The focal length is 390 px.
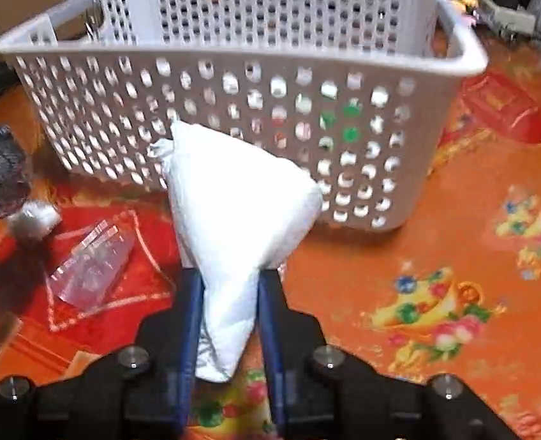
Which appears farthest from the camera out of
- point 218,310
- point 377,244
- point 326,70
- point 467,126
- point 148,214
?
point 467,126

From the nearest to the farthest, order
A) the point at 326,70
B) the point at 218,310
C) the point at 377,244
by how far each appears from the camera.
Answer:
the point at 218,310 → the point at 326,70 → the point at 377,244

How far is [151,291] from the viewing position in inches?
8.82

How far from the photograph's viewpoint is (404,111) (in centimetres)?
16.6

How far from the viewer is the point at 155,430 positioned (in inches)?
2.50

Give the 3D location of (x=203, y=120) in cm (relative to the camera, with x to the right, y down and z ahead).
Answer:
(-3.4, -5.1, 19.6)

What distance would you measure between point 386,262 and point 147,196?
0.17 m

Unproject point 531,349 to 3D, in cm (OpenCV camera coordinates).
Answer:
(15.4, 7.9, 18.5)

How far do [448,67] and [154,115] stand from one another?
5.99 inches

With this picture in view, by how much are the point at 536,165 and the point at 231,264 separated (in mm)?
316

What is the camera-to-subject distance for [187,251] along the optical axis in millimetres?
132

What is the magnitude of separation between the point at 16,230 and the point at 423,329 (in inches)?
10.44

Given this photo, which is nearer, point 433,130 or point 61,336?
point 433,130

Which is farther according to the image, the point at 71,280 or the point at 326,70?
the point at 71,280

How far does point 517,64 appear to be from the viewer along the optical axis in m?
0.46

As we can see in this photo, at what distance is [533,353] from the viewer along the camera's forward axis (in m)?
0.18

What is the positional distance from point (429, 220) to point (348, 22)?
19.5 cm

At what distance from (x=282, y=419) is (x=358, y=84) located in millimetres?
139

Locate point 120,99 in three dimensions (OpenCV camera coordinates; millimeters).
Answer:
(-85, -68, 204)

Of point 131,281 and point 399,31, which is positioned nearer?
point 131,281

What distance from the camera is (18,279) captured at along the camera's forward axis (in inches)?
8.85

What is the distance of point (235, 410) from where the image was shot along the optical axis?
0.18m

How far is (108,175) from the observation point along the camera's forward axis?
26.9 cm
